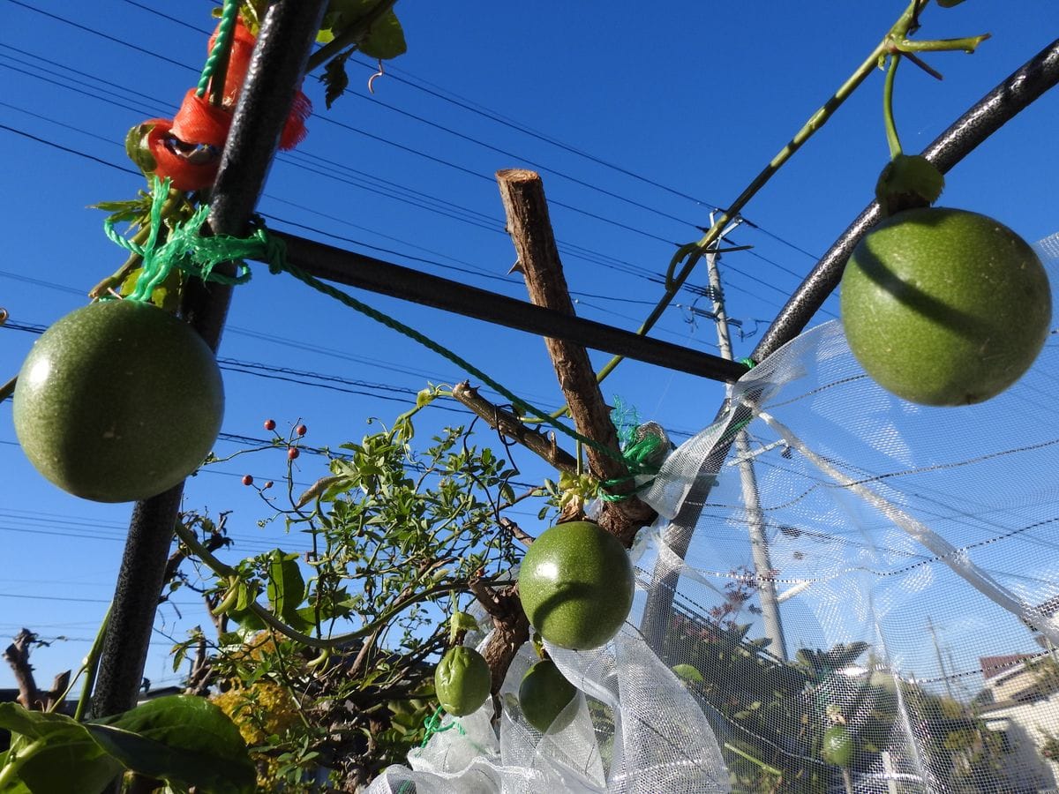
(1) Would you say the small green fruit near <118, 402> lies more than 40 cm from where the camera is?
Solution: no
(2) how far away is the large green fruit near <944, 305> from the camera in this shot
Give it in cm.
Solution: 27.8
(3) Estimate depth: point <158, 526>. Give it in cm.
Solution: 34.1
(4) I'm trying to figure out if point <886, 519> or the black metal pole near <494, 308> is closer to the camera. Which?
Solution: black metal pole near <494, 308>
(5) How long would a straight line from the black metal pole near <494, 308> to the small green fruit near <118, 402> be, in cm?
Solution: 13.9
